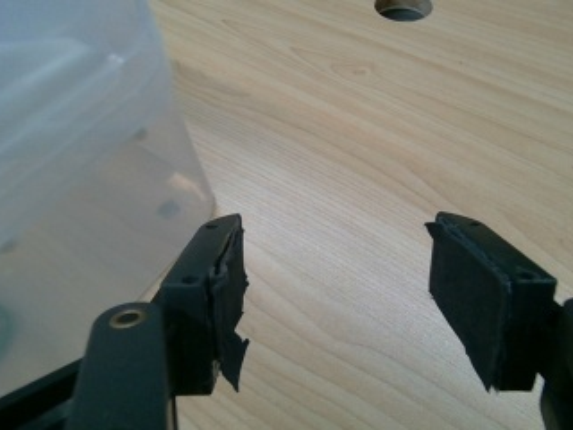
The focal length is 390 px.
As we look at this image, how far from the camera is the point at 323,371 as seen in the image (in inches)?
7.08

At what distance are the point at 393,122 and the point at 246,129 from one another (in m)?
0.100

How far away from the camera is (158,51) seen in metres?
0.147

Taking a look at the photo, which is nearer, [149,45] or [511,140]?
[149,45]

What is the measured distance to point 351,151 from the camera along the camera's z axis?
25.0 cm

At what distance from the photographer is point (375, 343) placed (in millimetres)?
184

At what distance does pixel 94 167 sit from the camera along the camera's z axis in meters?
0.142

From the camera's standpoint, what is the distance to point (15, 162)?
0.122 meters

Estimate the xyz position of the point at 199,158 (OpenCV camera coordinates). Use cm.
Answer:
(-5.7, -3.7, 25.9)

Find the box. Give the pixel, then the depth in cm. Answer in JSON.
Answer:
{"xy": [34, 162], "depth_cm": 12.6}

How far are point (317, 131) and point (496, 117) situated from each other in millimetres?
121

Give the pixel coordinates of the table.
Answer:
(403,8)

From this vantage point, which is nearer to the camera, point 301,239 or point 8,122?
point 8,122

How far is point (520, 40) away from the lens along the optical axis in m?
0.295

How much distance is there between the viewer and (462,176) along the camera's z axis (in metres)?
0.231

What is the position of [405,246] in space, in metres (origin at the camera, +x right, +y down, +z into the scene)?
(0.065, 0.017, 0.210)

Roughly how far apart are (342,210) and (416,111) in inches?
3.77

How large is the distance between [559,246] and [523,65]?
15.3 centimetres

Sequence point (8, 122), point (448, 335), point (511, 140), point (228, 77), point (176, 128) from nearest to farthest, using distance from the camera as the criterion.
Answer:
point (8, 122), point (448, 335), point (511, 140), point (176, 128), point (228, 77)
